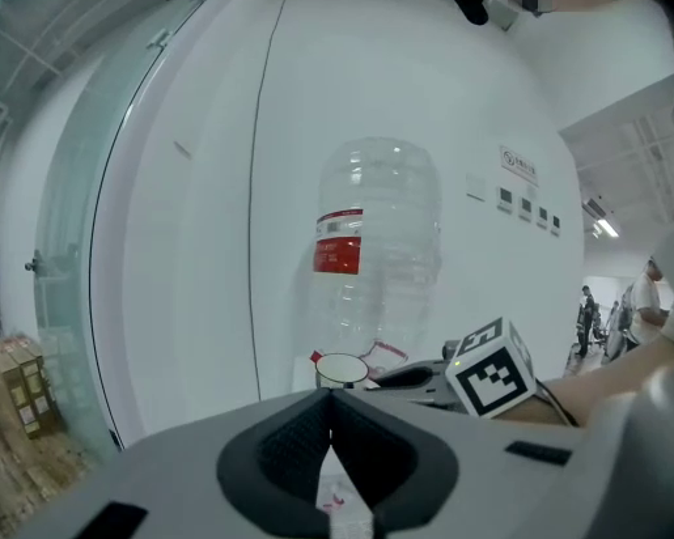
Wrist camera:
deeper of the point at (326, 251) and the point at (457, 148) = The point at (457, 148)
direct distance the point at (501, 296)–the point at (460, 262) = 25.2cm
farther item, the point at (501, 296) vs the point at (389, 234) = The point at (501, 296)
